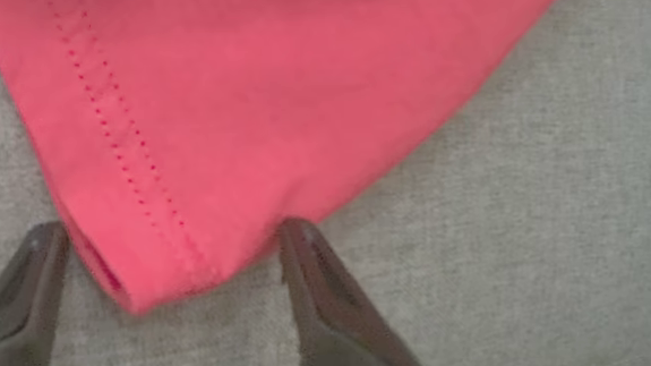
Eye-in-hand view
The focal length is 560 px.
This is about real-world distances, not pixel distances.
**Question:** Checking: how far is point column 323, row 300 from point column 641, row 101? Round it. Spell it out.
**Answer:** five inches

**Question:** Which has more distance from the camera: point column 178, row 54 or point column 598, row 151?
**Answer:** point column 598, row 151

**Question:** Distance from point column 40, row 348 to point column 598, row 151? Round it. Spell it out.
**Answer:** six inches

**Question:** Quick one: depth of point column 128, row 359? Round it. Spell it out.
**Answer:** four inches

